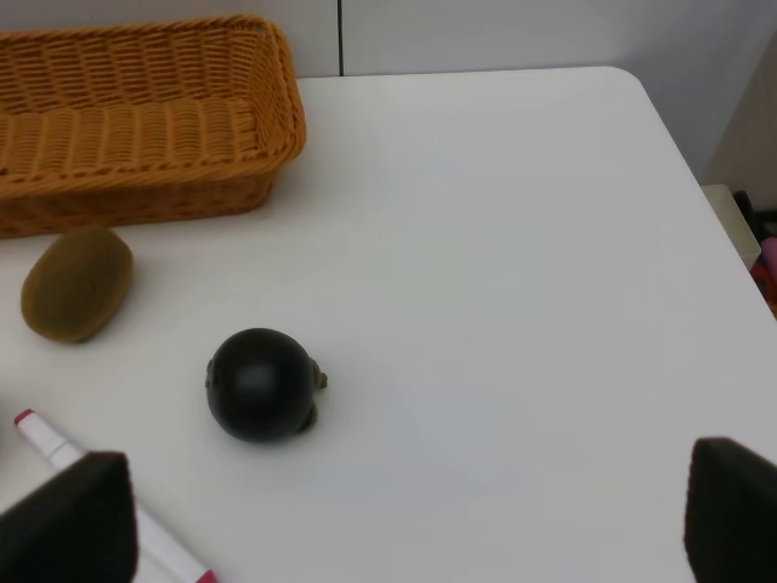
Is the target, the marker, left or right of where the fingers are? Left.
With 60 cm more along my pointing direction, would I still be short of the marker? No.
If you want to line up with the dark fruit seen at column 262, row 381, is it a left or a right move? Left.
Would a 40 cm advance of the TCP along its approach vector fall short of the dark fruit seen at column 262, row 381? No.
